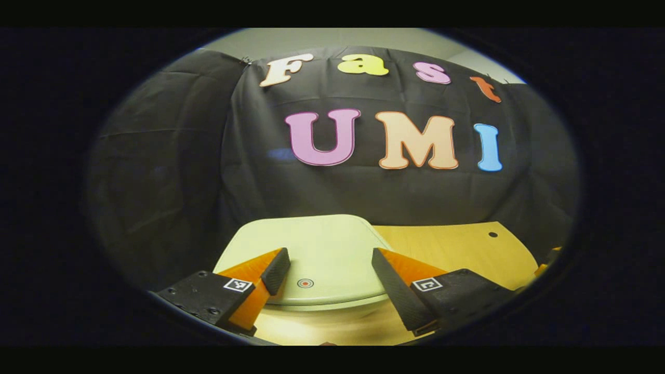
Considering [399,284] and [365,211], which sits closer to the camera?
[399,284]

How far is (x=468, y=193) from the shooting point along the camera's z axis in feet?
1.932

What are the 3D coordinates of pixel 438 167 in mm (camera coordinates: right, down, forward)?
(433, -99, 567)

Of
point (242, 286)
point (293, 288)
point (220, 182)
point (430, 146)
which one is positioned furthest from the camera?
point (220, 182)

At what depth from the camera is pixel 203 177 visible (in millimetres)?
539

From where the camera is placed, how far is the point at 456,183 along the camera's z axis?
0.578 meters

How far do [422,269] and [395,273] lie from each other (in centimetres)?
2.2

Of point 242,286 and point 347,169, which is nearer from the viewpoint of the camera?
point 242,286

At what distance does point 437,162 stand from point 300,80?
2.385ft

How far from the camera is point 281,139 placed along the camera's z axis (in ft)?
2.140

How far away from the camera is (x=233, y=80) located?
1.922ft

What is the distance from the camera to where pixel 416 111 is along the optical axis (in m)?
0.531

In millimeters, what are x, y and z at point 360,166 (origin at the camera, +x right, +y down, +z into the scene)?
(111, -100, 634)

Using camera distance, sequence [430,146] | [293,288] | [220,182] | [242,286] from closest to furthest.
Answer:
[242,286] → [293,288] → [430,146] → [220,182]

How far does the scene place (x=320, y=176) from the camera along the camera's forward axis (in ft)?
2.264

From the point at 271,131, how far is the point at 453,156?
790 millimetres

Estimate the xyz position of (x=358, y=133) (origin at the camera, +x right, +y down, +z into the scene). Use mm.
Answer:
(97, -240, 585)

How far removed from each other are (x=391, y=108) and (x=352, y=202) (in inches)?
19.04

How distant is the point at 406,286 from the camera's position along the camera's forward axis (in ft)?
0.233

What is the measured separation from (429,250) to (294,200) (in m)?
0.654

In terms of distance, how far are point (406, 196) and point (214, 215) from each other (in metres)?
0.868

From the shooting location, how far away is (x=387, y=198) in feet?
2.220

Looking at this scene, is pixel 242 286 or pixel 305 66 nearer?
pixel 242 286
